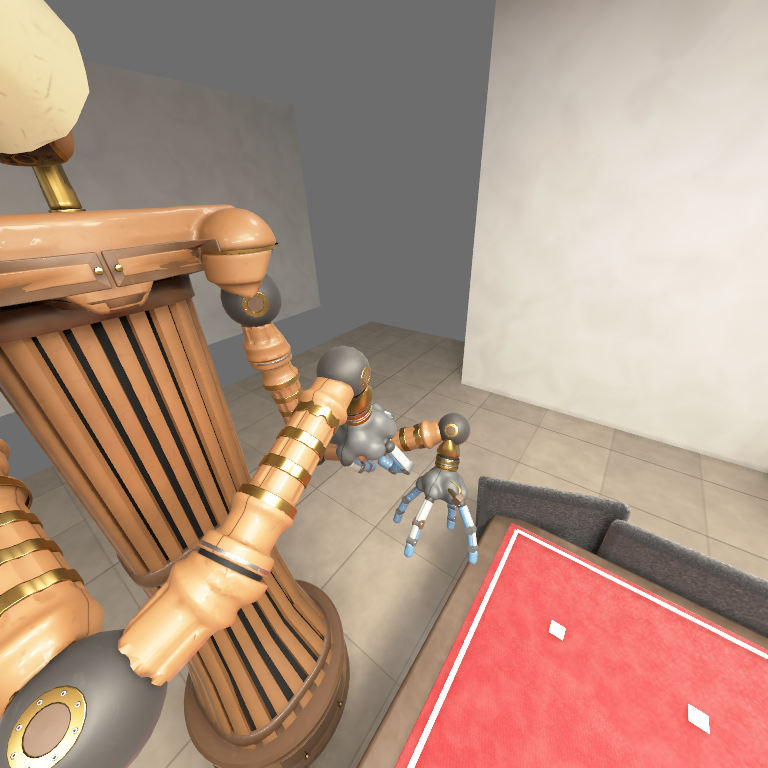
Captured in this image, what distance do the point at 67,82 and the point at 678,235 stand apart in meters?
2.924

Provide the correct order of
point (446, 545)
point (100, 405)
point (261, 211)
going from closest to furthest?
point (100, 405)
point (446, 545)
point (261, 211)

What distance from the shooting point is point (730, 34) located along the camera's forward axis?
5.546 ft

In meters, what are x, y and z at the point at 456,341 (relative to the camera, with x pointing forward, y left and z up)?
(4.661, -1.036, 0.608)

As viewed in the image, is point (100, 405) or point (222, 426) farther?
point (222, 426)

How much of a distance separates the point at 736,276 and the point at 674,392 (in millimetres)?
857

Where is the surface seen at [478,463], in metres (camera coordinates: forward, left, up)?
(2.537, -0.735, -0.619)

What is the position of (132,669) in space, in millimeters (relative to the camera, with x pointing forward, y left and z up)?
(272, 210, -238)

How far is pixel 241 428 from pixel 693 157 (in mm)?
3796

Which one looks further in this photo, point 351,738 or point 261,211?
point 261,211

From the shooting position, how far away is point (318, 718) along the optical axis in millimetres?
1125

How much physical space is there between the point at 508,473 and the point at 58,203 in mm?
2584

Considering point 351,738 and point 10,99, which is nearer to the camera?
point 10,99

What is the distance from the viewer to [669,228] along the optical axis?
83.58 inches

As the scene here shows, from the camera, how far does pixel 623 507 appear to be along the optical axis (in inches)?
43.20

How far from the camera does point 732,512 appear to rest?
6.805 ft

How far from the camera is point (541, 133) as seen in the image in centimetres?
231.2

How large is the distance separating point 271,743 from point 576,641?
1031 millimetres

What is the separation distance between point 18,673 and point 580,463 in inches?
113.88

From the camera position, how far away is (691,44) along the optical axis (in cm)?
177.6

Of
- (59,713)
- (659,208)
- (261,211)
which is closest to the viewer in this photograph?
(59,713)

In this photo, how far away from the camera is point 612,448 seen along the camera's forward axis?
8.613ft

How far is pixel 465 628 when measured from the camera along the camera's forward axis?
929 mm
